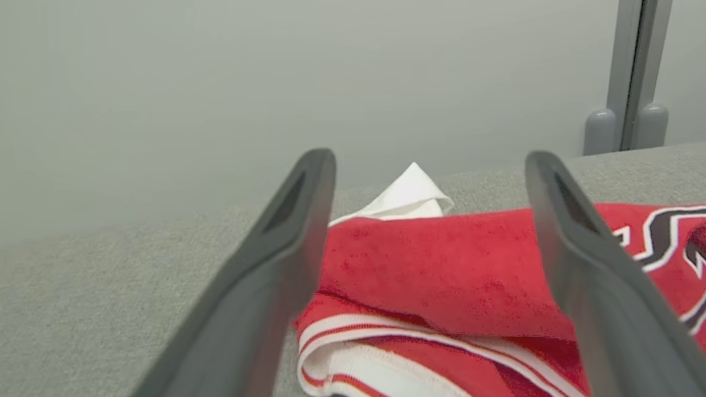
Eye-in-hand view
what is distance of the spot at (38, 216) to the camera
Use a full sentence.
Answer:
The spot at (38, 216) sits 73.3 cm from the camera.
Which is closer to the camera if you compare the spot at (335, 114) and the spot at (129, 230)? Use a full sentence.
Answer:
Between the spot at (335, 114) and the spot at (129, 230), the one that comes first in depth is the spot at (129, 230).
how far is it the spot at (38, 216) to the spot at (385, 39)
Use a full sentence.
Answer:
The distance of the spot at (38, 216) from the spot at (385, 39) is about 51.8 cm.
